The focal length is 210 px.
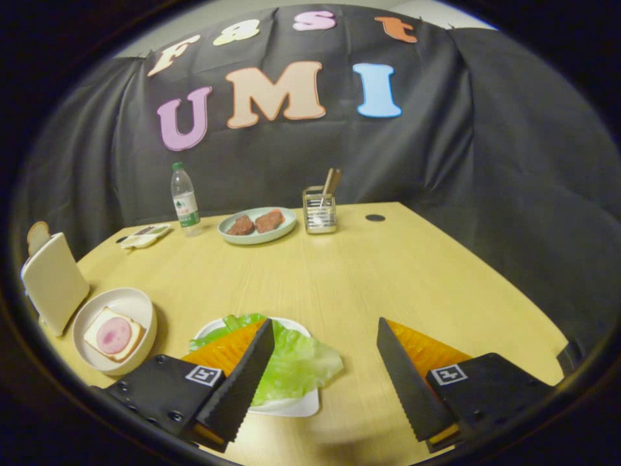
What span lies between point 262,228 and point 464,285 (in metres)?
0.456

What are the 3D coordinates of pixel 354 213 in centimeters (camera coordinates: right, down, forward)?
(13.5, -7.0, 63.9)

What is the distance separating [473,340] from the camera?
165 mm

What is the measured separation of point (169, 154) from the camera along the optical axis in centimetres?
74.7

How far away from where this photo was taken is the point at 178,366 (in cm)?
6.4

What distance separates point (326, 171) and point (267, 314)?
0.676 meters

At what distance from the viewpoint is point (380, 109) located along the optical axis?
66.6cm

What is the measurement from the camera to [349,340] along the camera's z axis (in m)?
0.209

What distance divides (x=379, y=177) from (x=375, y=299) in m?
0.631

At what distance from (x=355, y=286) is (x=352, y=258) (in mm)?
90

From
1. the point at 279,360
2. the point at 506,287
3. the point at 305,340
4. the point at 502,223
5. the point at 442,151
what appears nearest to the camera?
the point at 279,360

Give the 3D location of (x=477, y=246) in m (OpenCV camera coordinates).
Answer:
(0.731, 0.059, 0.725)

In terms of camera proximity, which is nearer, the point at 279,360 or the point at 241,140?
the point at 279,360

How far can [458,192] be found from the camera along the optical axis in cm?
74.2

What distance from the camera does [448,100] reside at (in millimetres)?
593

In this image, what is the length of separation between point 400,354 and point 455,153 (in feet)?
3.100

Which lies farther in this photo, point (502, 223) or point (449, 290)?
point (502, 223)

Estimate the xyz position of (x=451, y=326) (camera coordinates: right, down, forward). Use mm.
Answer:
(173, 133, 196)

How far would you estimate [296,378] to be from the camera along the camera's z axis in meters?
0.149

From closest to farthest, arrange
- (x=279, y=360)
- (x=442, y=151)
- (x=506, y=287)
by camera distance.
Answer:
(x=279, y=360), (x=506, y=287), (x=442, y=151)

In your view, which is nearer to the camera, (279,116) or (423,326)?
(423,326)

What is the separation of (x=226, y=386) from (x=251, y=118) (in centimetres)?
89.0

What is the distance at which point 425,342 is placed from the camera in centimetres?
9.5
